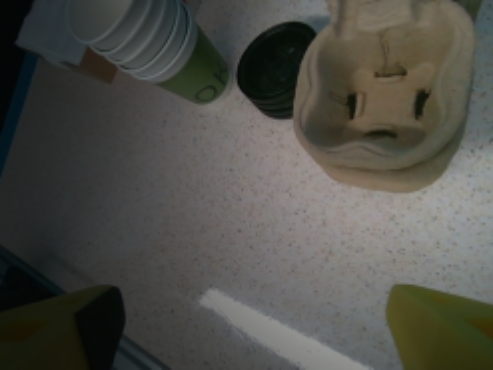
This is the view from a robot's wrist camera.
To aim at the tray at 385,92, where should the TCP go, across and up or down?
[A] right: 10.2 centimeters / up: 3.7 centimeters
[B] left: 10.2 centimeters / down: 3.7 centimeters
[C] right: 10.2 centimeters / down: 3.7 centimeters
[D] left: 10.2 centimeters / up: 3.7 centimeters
A
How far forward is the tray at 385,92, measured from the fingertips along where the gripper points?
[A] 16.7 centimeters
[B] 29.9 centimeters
A
